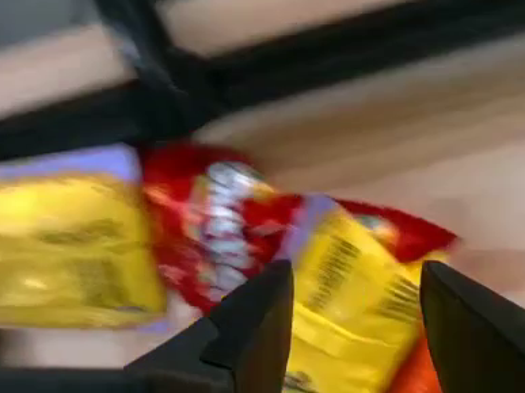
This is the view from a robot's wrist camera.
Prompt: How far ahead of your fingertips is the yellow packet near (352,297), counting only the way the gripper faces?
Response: Close to 1.9 cm.

